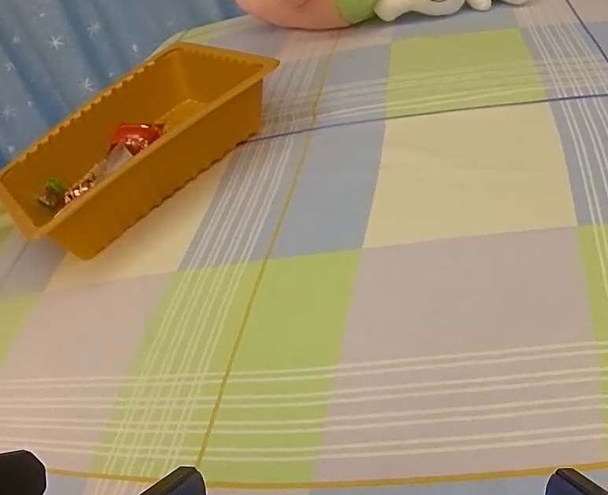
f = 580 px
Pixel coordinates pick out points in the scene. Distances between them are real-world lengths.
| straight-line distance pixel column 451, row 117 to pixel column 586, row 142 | 121 mm |
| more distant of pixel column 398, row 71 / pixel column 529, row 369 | Pixel column 398, row 71 |
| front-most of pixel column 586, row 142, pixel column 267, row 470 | Pixel column 267, row 470 |
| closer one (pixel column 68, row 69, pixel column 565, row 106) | Pixel column 565, row 106 |
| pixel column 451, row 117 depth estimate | 491 mm |
